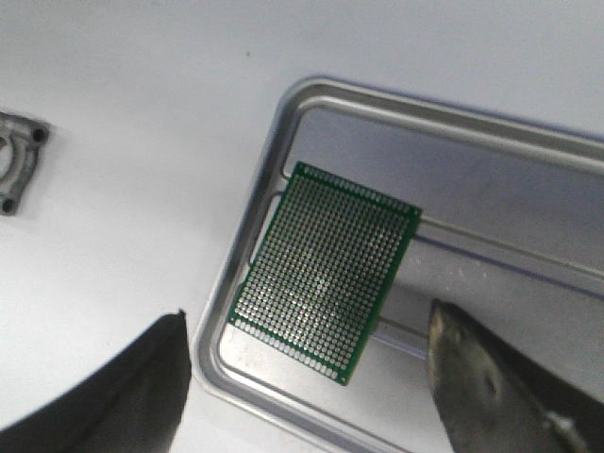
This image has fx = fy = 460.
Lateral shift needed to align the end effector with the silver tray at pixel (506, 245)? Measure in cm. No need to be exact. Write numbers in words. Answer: Right eight centimetres
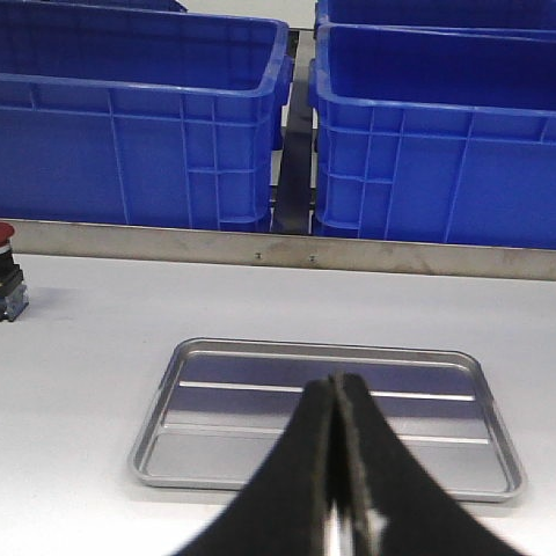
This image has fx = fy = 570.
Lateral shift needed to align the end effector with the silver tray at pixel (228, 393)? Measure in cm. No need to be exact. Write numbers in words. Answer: Left seven centimetres
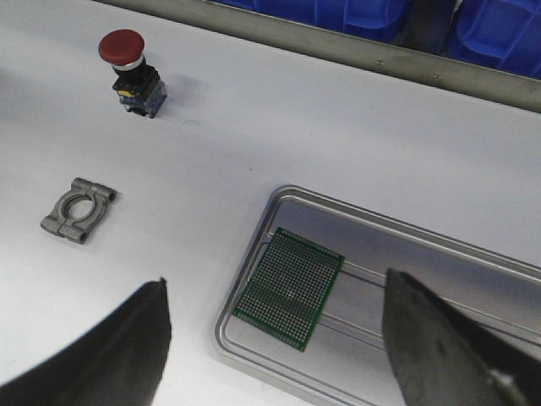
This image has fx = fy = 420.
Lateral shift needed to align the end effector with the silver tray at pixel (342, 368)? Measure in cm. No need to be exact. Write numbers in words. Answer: Right five centimetres
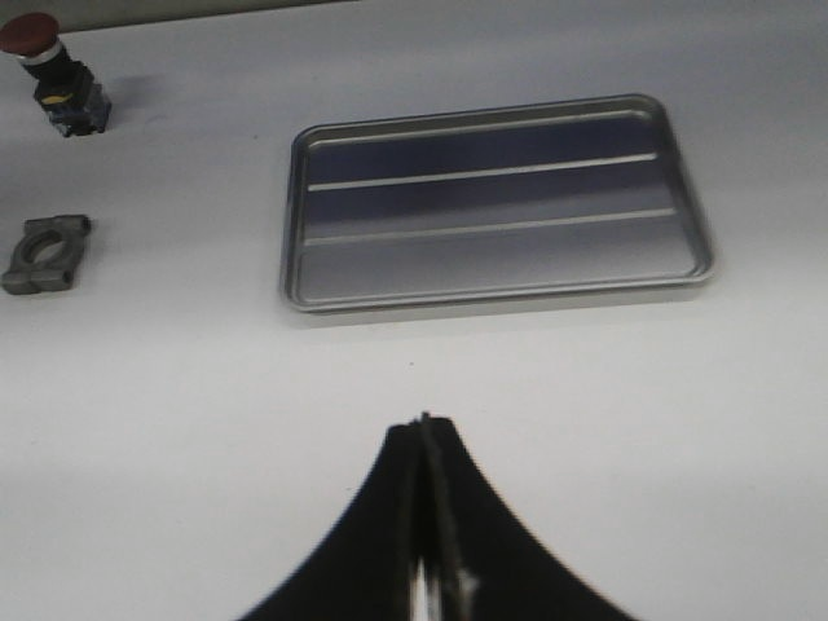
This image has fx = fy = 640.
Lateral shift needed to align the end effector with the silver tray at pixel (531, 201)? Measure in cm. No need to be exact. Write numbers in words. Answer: Right seven centimetres
